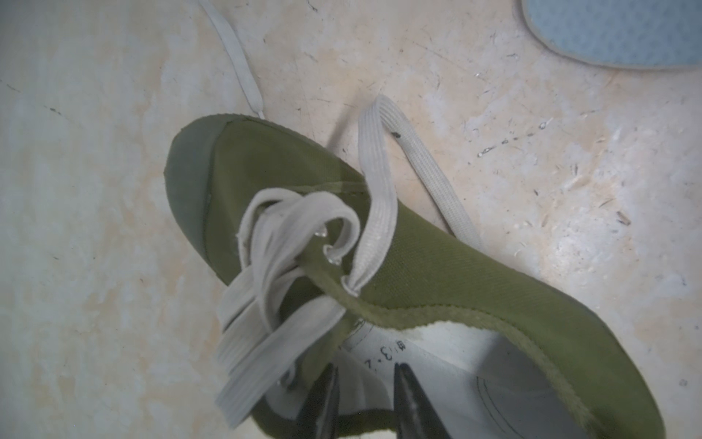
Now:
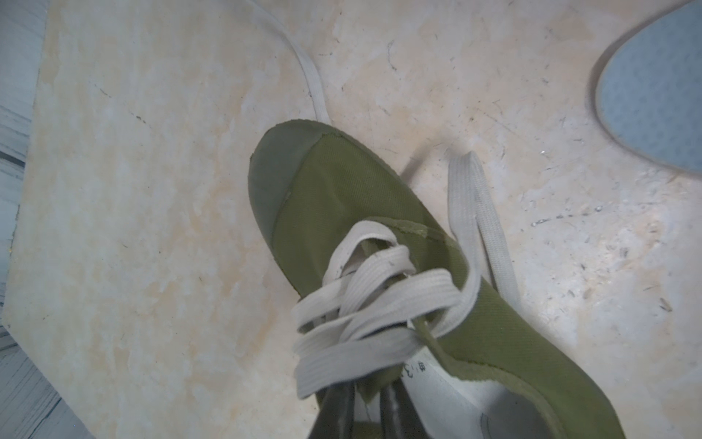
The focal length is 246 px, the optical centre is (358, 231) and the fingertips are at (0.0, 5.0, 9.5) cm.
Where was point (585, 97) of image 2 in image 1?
[512, 7]
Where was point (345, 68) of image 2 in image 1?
[264, 17]
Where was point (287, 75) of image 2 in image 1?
[204, 35]
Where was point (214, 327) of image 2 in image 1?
[163, 332]
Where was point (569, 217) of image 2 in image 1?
[515, 141]
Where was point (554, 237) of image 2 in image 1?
[502, 165]
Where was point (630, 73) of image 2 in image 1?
out of view
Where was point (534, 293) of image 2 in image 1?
[491, 231]
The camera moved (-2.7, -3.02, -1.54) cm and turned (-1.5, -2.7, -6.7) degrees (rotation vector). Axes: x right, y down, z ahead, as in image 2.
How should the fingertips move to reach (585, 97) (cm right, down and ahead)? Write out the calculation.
Same point in image 1: (512, 7)
Lens distortion: small
With the camera's turn undone = (512, 7) rotated by (1.5, 2.7, 6.7) degrees = (560, 8)
Shift in y = 8 - 97 = -89 px
Pixels from centre = 8 - 231 = -223 px
Depth = (focal length · move down - pixels from centre · move ahead) / shift = (246 · (-3.02) - (-223) · (-1.54)) / (-89) = (-742.92 - 343.42) / (-89) = -1086.34 / (-89) = 12.2 cm
Right of the camera ≈ 11.3 cm
Down from the camera ≈ -6.3 cm
From the fingertips = (right, down, depth) - fingertips = (11.3, -6.3, 12.2) - (0.0, 5.0, 9.5) = (11.3, -11.3, 2.7) cm
If I closed now, would that point be between the fingertips? no
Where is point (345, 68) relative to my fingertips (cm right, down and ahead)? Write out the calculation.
Same point in image 1: (264, 17)
Lens distortion: small
With the camera's turn undone = (264, 17) rotated by (1.5, 2.7, 6.7) degrees = (301, 0)
Shift in y = 0 - 68 = -68 px
Pixels from centre = 0 - 231 = -231 px
Depth = (focal length · move down - pixels from centre · move ahead) / shift = (246 · (-3.02) - (-231) · (-1.54)) / (-68) = (-742.92 - 355.74) / (-68) = -1098.66 / (-68) = 16.2 cm
Right of the camera ≈ -0.8 cm
Down from the camera ≈ -10.1 cm
From the fingertips = (right, down, depth) - fingertips = (-0.8, -10.1, 16.2) - (0.0, 5.0, 9.5) = (-0.8, -15.1, 6.7) cm
If I closed now, would that point be between the fingertips? no
